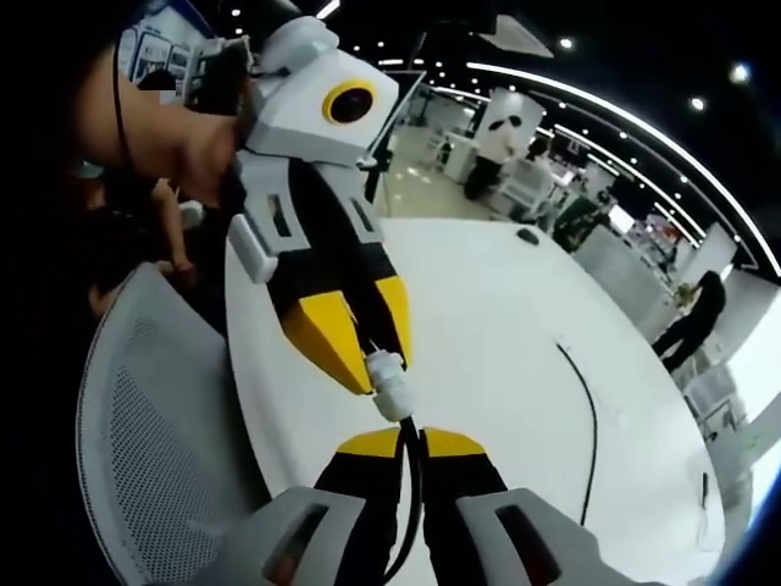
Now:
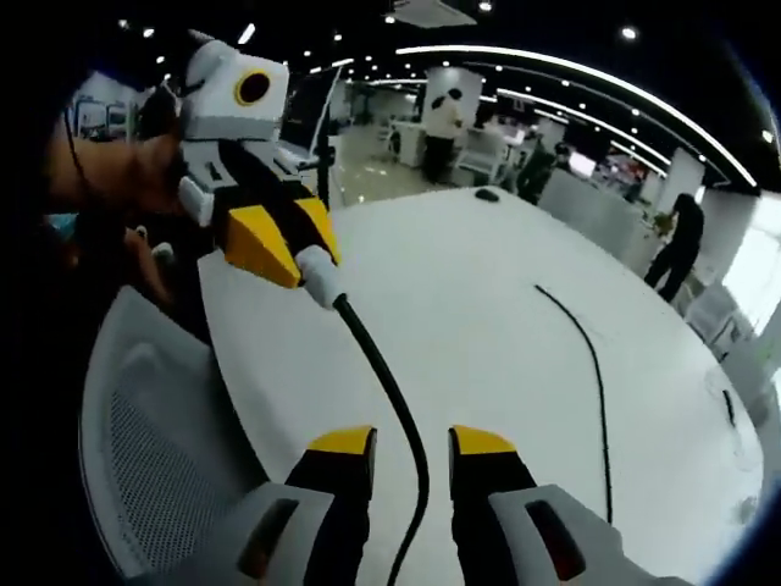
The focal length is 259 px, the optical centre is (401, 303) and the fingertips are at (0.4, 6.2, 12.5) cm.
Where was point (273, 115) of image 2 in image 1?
[364, 141]
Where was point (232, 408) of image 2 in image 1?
[238, 407]
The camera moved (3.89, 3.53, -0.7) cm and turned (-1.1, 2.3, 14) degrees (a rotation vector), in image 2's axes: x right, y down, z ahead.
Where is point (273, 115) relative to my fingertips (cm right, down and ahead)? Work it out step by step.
In image 1: (364, 141)
Lens distortion: too large to triangulate
Estimated depth ~ 13.4 cm
Right of the camera ~ -9.3 cm
Down from the camera ~ -13.7 cm
Offset = (right, down, depth) - fingertips = (-9.3, -13.7, 13.4) - (0.4, 6.2, 12.5) = (-9.7, -19.9, 0.9) cm
If I closed now, would that point be between the fingertips? no
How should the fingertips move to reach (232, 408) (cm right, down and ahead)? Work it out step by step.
In image 1: (238, 407)
Lens distortion: too large to triangulate
Estimated depth ~ 25.1 cm
Right of the camera ~ -21.0 cm
Down from the camera ~ 13.0 cm
Offset = (right, down, depth) - fingertips = (-21.0, 13.0, 25.1) - (0.4, 6.2, 12.5) = (-21.4, 6.8, 12.6) cm
If I closed now, would that point be between the fingertips? no
